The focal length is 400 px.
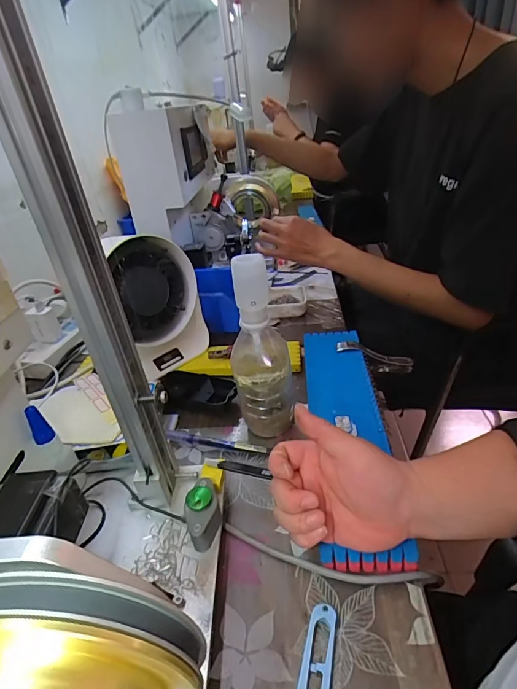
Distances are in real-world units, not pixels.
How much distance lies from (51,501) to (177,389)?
0.923 ft

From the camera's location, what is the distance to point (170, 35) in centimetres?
190.7

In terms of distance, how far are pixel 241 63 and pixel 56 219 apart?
2.261 meters

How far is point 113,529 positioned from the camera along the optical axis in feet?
1.242

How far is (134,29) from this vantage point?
1.510 metres

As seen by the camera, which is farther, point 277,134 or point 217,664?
point 277,134

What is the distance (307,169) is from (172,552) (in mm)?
978

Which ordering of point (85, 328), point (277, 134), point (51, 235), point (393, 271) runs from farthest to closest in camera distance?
1. point (277, 134)
2. point (393, 271)
3. point (85, 328)
4. point (51, 235)

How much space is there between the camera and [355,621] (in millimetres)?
311

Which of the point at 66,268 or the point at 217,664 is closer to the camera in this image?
the point at 66,268

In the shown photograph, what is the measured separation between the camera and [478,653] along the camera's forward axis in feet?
1.123

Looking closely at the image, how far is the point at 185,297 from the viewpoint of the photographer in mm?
613

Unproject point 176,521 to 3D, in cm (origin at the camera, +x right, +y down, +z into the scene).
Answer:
(-7.7, 16.6, 37.6)

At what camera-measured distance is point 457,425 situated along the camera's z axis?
50.91 inches

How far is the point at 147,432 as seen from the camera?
352 millimetres

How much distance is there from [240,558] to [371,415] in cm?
20.8

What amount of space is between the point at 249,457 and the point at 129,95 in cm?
62.1

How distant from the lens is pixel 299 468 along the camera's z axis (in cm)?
33.7

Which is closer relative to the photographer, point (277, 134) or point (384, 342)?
point (384, 342)

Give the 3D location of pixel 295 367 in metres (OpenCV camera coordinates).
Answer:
(0.053, 0.033, 0.582)

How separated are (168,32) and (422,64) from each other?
159.0 cm

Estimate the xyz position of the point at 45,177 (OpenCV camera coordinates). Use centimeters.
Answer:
(-12.5, -9.8, 23.7)

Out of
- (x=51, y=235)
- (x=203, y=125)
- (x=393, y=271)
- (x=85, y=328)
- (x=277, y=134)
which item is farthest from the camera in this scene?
(x=277, y=134)
